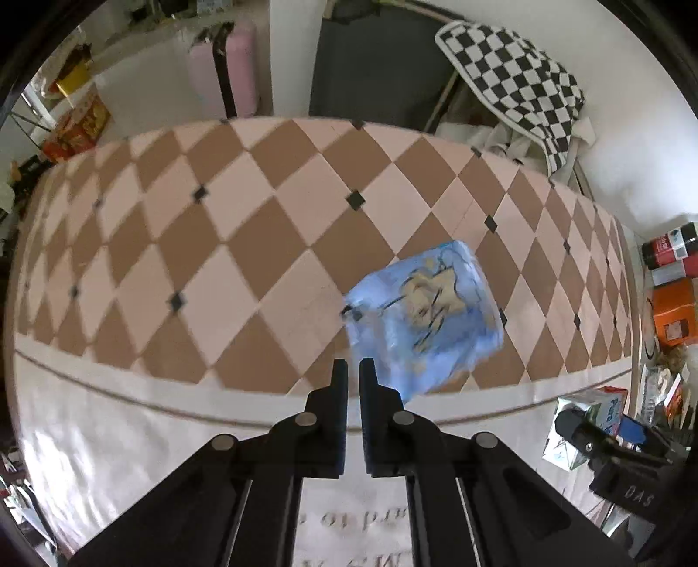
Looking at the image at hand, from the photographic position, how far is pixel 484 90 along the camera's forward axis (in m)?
0.463

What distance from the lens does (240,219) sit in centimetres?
16.1

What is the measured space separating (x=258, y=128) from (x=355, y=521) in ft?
1.002

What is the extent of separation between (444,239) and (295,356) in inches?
5.09

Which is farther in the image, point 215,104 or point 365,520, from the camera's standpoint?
point 215,104

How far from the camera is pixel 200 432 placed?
136 millimetres

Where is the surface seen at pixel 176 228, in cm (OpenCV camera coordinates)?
(-12.1, -4.7, 15.2)

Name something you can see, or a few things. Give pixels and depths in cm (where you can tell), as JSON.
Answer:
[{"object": "crumpled blue plastic wrapper", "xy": [425, 312], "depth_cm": 14.5}, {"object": "chair", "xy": [515, 79]}]

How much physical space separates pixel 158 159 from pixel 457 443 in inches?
10.41

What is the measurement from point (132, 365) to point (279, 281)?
121 millimetres

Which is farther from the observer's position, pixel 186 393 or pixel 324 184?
pixel 324 184

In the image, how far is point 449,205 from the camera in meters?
0.187

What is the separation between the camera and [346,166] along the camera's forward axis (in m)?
0.180

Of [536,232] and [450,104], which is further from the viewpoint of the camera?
[450,104]

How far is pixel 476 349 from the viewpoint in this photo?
5.62 inches

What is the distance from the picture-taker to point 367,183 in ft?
0.589

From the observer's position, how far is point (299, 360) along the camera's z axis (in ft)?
0.504

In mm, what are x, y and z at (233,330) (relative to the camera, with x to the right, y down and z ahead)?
(-71, 20, 149)
